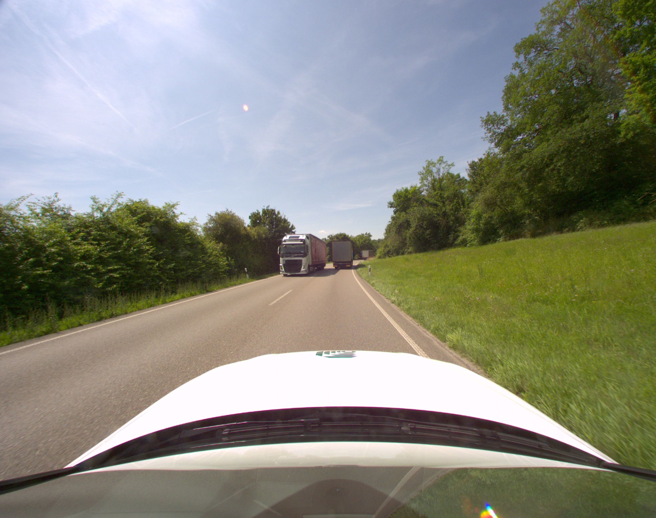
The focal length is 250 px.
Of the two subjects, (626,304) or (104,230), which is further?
(104,230)

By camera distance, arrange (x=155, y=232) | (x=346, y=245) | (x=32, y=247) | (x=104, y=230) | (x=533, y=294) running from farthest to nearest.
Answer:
(x=346, y=245)
(x=155, y=232)
(x=104, y=230)
(x=32, y=247)
(x=533, y=294)

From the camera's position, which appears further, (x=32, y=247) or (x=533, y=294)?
(x=32, y=247)

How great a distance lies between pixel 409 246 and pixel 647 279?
45.8 m

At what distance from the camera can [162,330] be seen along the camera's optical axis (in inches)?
218

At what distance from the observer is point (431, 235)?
38.7 metres

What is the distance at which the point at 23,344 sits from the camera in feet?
16.0

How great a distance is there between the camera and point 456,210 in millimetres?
37942

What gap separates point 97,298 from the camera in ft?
27.2

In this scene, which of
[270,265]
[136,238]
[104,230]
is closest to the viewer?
[104,230]

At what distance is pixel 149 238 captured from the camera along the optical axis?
12519mm

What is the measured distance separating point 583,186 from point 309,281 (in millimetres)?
23893

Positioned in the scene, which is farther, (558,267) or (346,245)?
(346,245)

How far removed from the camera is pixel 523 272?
8165 mm

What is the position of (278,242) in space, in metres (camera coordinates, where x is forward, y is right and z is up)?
(34.83, -7.72, 2.08)

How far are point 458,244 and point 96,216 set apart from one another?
34.6 m

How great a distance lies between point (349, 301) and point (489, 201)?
76.2 feet

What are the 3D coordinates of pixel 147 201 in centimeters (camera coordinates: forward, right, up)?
(1361, -1029, 305)

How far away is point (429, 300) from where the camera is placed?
8.04m

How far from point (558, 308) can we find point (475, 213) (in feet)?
84.6

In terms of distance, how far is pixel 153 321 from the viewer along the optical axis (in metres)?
6.45

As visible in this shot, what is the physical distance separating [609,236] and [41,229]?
21.8 meters

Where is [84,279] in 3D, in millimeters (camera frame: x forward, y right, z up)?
(8134, -8224, -722)
